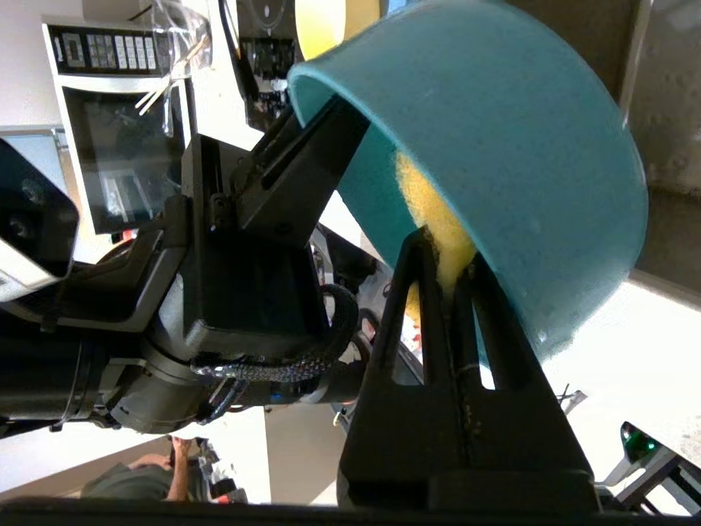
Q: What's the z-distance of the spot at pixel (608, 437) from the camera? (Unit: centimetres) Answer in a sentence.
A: The spot at pixel (608, 437) is at a depth of 103.4 centimetres.
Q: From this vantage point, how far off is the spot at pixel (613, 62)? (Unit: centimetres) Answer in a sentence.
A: The spot at pixel (613, 62) appears at a camera distance of 47.0 centimetres.
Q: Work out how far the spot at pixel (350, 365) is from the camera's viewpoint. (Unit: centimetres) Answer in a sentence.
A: From the lens, the spot at pixel (350, 365) is about 59.5 centimetres away.
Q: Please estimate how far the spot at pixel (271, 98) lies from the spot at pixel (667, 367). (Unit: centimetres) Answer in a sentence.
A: The Euclidean distance from the spot at pixel (271, 98) to the spot at pixel (667, 367) measures 68.5 centimetres.
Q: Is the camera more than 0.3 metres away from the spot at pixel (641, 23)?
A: Yes.
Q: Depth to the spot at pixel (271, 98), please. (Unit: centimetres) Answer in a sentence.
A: In camera coordinates, the spot at pixel (271, 98) has a depth of 77.5 centimetres.
